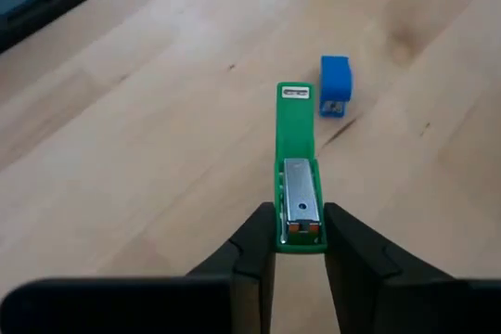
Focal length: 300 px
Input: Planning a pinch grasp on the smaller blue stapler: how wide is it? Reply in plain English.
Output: The smaller blue stapler has a width of 17 millimetres.
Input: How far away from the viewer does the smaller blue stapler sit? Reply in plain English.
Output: The camera's distance to the smaller blue stapler comes out to 176 millimetres.
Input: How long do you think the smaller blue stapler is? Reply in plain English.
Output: A ruler laid along the smaller blue stapler would read about 37 millimetres.
